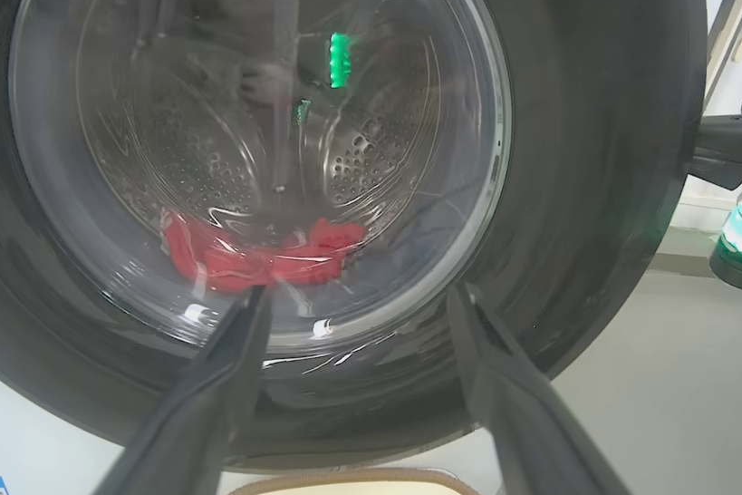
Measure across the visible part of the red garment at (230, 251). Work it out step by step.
Physical size ≈ 14.8 cm
Edge pixels: (168, 248), (342, 259)
Size in the image = sqrt((342 - 168)^2 + (259 - 248)^2) = 174 px
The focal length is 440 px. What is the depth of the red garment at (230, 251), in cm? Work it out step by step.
Distance from the camera = focal length * physical size / size in the image = 440 * 14.8 / 174 = 37.4 cm
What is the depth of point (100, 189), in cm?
32.7
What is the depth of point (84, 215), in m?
0.321
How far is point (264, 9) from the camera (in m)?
0.293
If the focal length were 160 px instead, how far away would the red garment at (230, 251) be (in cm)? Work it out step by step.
Distance from the camera = focal length * physical size / size in the image = 160 * 14.8 / 174 = 13.6 cm
